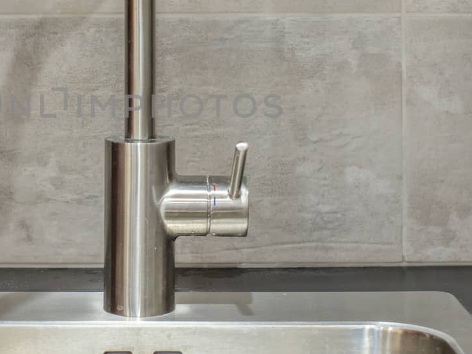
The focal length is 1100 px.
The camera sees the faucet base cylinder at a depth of 79.2 centimetres.
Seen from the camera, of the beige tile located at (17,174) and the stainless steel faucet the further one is the beige tile.
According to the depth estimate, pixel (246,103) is 92.3 centimetres from the camera.
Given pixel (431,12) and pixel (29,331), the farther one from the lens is pixel (431,12).
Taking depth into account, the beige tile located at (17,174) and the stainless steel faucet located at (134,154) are 16.9 centimetres apart.
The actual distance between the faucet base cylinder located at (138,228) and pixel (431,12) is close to 32.4 centimetres.
